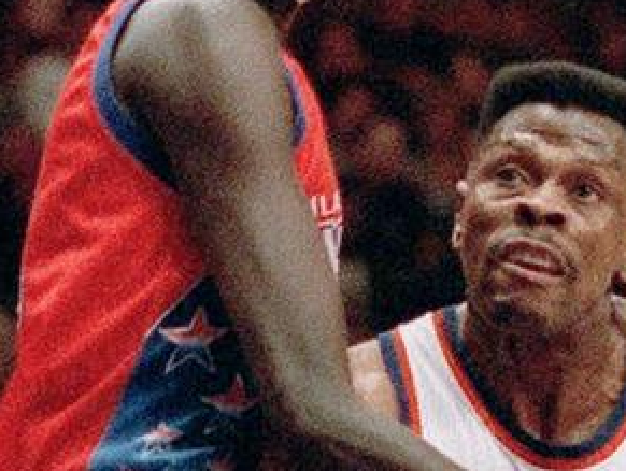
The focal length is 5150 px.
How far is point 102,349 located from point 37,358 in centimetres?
13

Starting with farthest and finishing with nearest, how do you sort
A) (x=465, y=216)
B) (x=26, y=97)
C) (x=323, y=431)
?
1. (x=26, y=97)
2. (x=465, y=216)
3. (x=323, y=431)

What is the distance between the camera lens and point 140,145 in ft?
20.9

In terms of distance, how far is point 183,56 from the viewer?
245 inches

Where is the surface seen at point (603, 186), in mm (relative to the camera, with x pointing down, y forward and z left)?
(-69, 7224, -407)

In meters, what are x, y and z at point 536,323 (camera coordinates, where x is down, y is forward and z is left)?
(0.12, 7.19, -0.31)

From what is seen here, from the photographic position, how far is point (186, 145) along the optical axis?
618 cm

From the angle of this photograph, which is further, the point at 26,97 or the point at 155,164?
the point at 26,97

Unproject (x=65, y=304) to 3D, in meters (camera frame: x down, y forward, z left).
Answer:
(0.09, 6.40, 0.31)

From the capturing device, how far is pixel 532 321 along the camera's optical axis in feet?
23.6

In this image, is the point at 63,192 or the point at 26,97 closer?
the point at 63,192

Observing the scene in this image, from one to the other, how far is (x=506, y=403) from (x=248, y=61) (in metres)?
1.27

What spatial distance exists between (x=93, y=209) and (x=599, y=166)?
1037 mm

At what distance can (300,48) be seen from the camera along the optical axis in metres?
24.5

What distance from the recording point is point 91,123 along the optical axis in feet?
21.3

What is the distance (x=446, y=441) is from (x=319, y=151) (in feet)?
2.69

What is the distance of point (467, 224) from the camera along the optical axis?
731 centimetres

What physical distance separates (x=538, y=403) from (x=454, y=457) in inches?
7.5

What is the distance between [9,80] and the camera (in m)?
21.3

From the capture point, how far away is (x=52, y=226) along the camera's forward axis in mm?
6532

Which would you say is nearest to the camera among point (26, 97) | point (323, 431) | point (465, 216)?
point (323, 431)

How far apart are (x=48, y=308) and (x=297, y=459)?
520 millimetres
